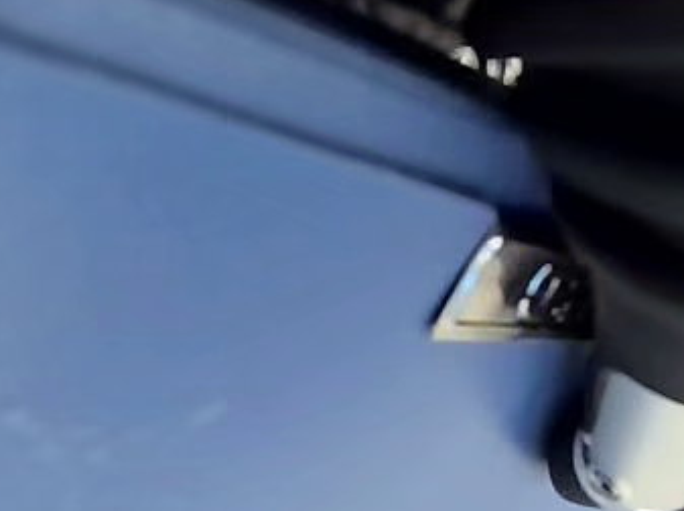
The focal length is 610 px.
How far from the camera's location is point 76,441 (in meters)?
0.059

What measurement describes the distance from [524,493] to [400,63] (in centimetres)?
7.2

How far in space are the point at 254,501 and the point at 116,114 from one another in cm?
4.5

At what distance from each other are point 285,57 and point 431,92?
0.017 meters

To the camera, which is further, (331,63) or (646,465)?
(646,465)

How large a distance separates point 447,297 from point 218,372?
0.098ft

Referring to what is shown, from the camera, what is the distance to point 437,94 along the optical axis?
68 mm

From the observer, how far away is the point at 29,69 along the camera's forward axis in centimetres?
5.1

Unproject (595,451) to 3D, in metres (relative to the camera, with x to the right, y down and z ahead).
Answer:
(0.041, 0.031, 0.092)

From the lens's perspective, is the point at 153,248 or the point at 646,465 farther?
the point at 646,465

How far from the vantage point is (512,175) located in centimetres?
7.5

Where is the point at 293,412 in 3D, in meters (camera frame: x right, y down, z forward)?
(-0.006, 0.018, 0.070)

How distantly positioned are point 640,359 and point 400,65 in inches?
1.88

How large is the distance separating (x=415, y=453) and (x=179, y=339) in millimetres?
39

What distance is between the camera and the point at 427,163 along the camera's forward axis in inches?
2.73

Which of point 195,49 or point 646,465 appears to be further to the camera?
point 646,465

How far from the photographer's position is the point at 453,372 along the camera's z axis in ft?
0.267

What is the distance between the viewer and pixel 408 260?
72 mm

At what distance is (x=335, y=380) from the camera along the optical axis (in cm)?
7.2

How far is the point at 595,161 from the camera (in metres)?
0.064

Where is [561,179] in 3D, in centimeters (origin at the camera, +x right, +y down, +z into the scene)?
(2.5, -0.8, 7.1)
